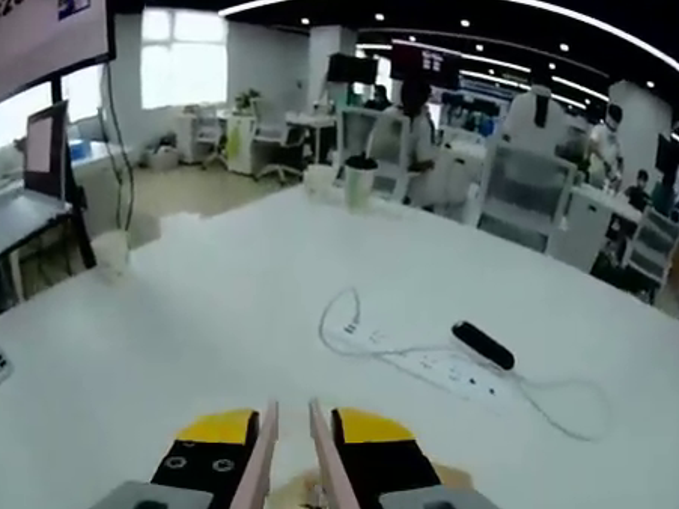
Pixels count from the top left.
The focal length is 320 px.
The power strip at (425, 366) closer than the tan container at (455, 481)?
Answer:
no
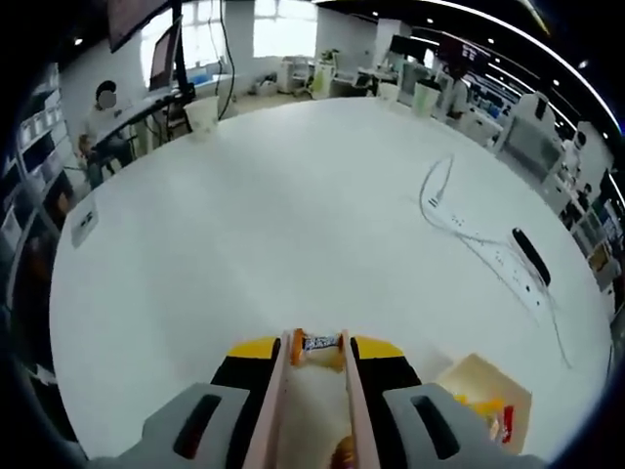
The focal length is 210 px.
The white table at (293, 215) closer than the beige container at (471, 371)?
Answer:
no
